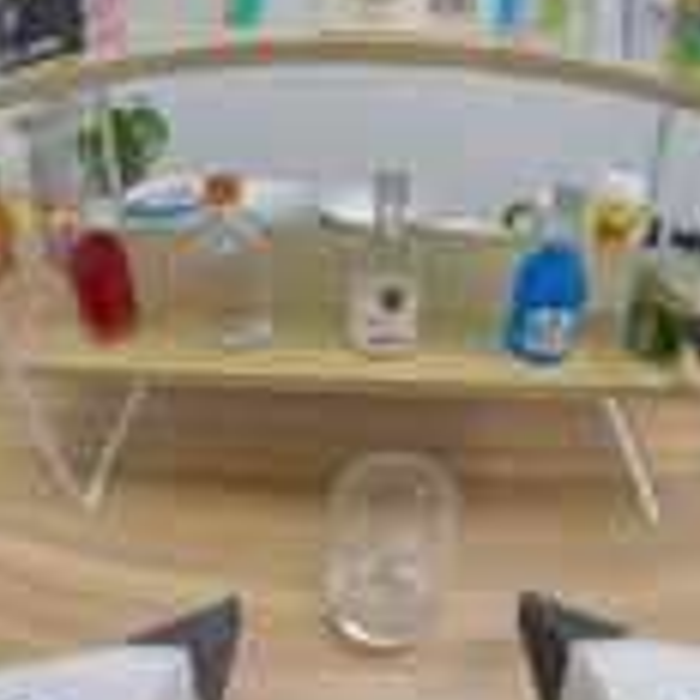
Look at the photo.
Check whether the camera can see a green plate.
No.
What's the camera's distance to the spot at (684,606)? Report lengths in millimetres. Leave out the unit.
306
